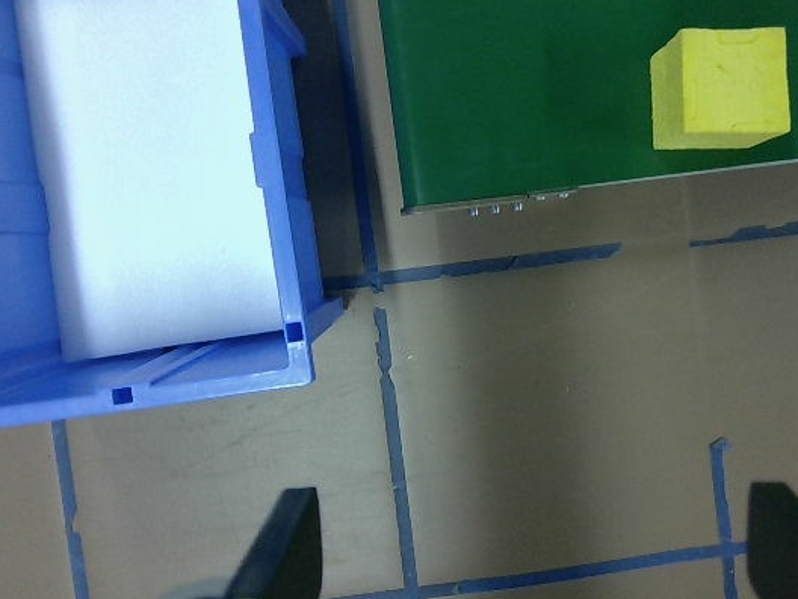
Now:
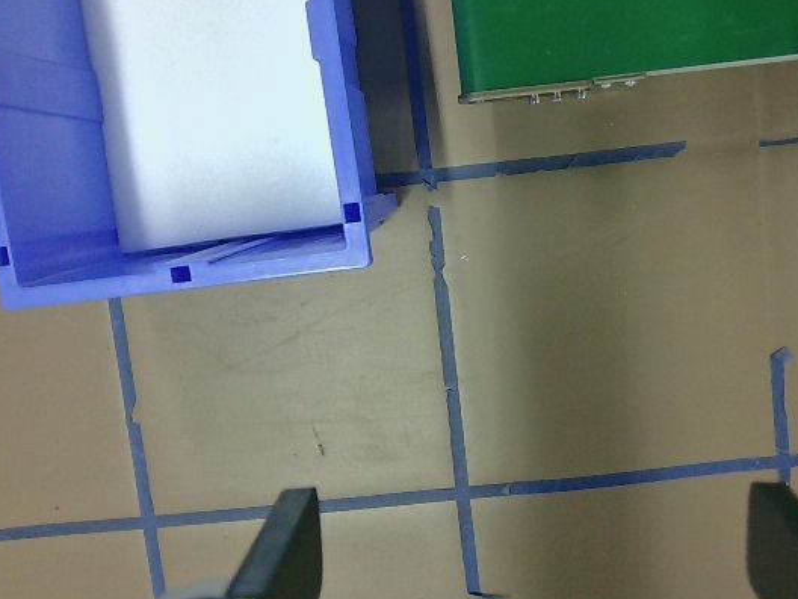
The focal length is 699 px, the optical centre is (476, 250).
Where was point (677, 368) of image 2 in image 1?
[620, 461]
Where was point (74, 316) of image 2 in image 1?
[15, 425]
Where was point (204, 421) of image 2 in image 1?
[148, 529]
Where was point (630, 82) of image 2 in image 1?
[564, 194]
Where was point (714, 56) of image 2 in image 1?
[639, 172]
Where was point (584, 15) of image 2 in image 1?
[517, 135]
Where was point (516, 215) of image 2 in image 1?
[460, 315]
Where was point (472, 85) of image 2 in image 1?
[414, 199]
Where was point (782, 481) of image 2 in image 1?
[727, 569]
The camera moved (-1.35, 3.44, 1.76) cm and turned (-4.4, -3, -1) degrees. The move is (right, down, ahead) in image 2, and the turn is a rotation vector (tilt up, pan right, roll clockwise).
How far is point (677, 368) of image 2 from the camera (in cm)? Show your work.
In image 1: (620, 461)
Lens distortion: small
Without the rotation = (620, 461) rotated by (4.4, 3, 1) degrees = (652, 409)
Shift in y = 409 − 368 = 41 px
Pixels from centre = 409 − 250 = 159 px
Depth = (focal length × move down − pixels from centre × move ahead) / shift = (699 × 3.44 − 159 × 1.76) / 41 = (2404.56 − 279.84) / 41 = 2124.72 / 41 = 51.8 cm
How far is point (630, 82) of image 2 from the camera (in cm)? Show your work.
In image 1: (564, 194)
Lens distortion: small
Without the rotation = (564, 194) rotated by (4.4, 3, 1) degrees = (604, 141)
Shift in y = 141 − 82 = 59 px
Pixels from centre = 141 − 250 = -109 px
Depth = (focal length × move down − pixels from centre × move ahead) / shift = (699 × 3.44 − (-109) × 1.76) / 59 = (2404.56 − (-191.84)) / 59 = 2596.4 / 59 = 44.0 cm
